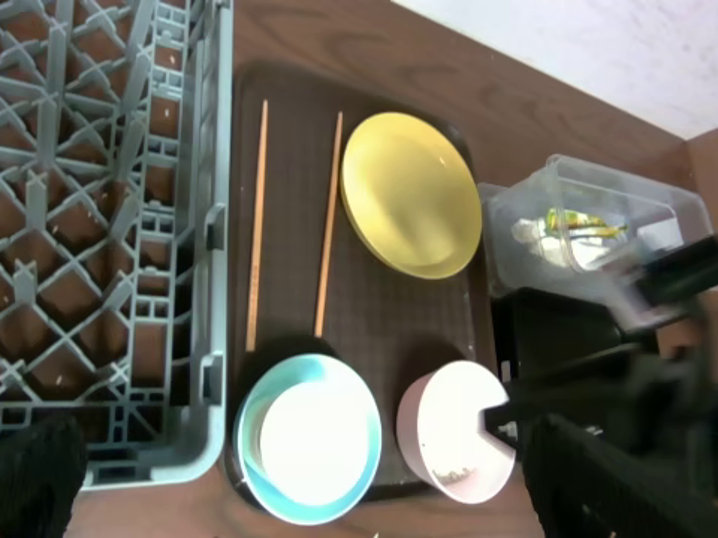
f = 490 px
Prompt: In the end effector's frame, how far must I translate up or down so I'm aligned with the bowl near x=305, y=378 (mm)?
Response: Move 167 millimeters down.

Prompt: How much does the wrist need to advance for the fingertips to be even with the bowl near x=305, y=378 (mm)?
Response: About 227 millimeters along the axis.

